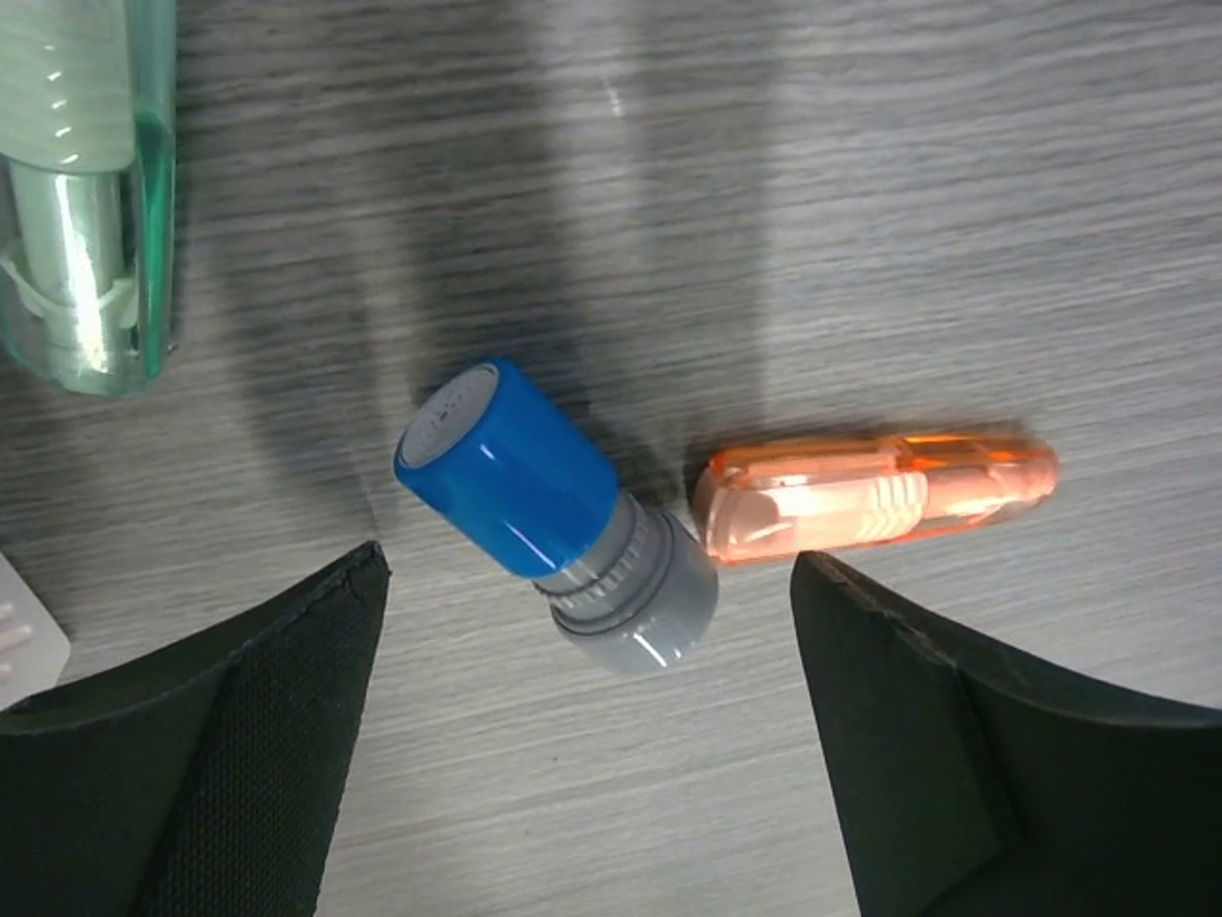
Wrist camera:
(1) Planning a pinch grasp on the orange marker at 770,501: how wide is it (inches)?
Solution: 1.0 inches
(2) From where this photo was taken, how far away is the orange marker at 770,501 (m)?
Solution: 0.154 metres
